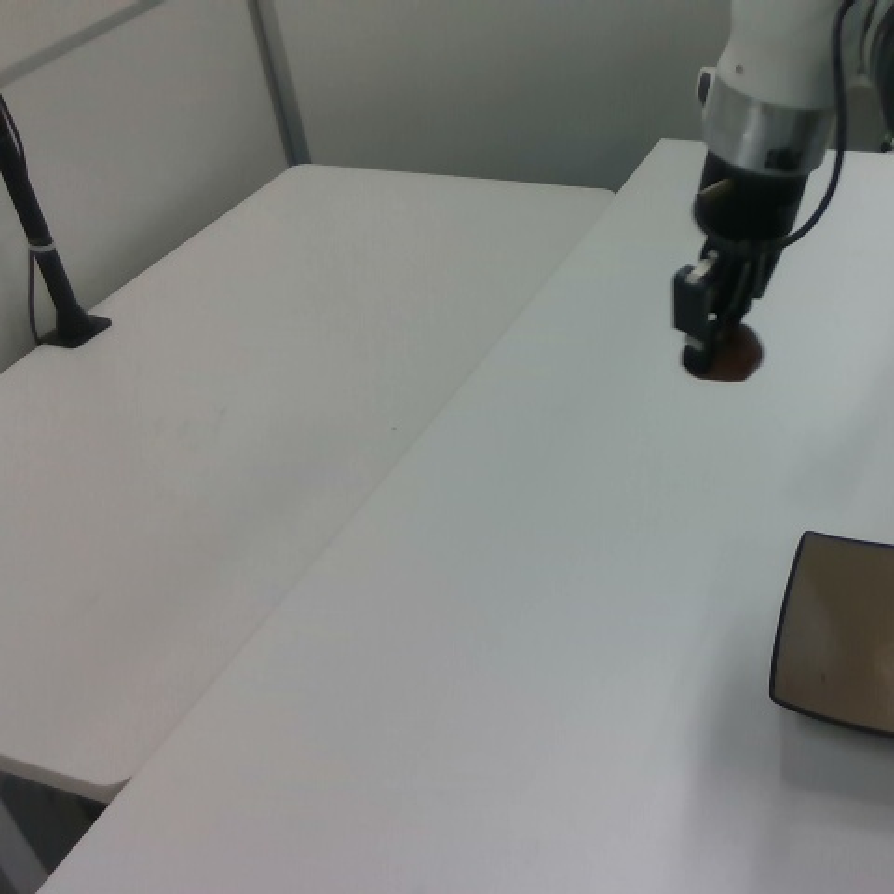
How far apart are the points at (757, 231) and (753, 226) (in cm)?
0.5
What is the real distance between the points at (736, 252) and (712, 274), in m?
0.025
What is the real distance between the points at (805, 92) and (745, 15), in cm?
6.1
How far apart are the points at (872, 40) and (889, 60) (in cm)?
4.6
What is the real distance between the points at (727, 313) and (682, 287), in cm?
10.3
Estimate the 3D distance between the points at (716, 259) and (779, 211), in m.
0.057
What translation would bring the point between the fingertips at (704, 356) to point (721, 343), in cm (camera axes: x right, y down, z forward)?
1.5, -1.1, 0.9
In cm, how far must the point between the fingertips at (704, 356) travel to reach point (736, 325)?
3.6
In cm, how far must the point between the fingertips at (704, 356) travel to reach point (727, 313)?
3.9
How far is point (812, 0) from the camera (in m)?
0.696
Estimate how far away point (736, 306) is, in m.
0.905
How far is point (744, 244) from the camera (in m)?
0.837
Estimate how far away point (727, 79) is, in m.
0.755
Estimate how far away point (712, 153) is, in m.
0.813
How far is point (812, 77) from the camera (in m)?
0.732
